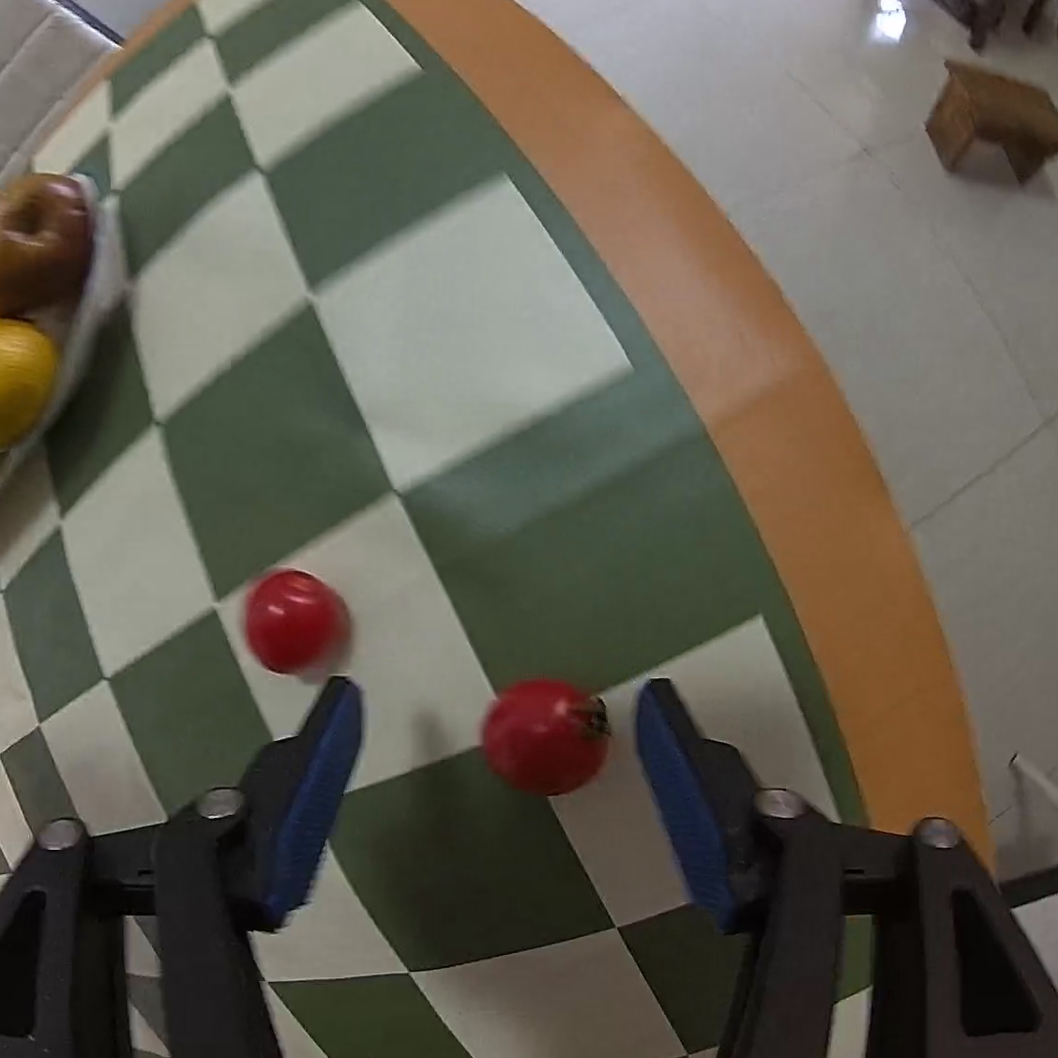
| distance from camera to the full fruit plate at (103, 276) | 18.0 cm. |
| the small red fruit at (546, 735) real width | 3.3 cm. |
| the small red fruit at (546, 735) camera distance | 13.8 cm. |
